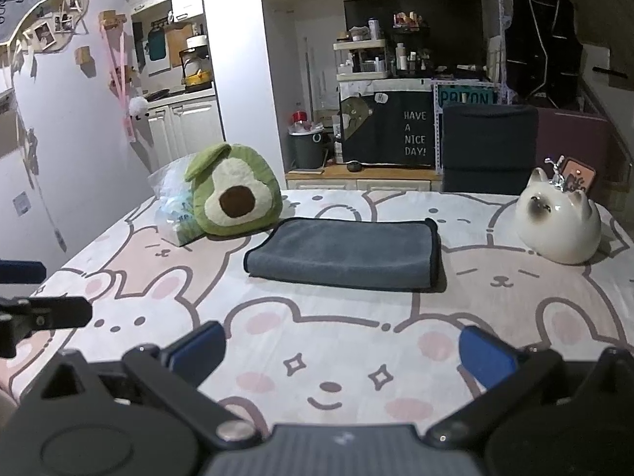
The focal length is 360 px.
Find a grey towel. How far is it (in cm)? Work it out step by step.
Location: (380, 256)
Edges: (247, 253), (439, 254)
Size in pixels = √((439 - 247)² + (254 - 253)²) = 192 px
Real size ≈ 29.6 cm
Depth = focal length × real size / size in pixels = 360 × 29.6 / 192 = 55.5 cm
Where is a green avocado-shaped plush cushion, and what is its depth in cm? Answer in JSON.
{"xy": [236, 195], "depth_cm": 65.4}
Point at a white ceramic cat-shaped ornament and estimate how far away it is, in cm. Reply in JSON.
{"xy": [558, 223], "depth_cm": 48.6}
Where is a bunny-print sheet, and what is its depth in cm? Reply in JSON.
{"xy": [309, 353], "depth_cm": 41.4}
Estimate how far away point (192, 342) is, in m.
0.105
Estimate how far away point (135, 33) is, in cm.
246.4
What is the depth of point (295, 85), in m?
2.424
